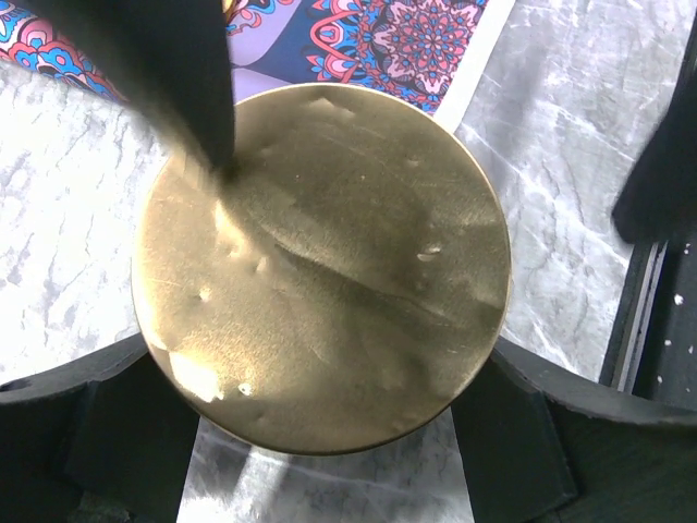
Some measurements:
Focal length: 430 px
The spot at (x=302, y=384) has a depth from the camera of eight centimetres.
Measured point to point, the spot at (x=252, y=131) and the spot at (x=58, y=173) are twelve centimetres apart.
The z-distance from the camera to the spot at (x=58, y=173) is seventeen centimetres.
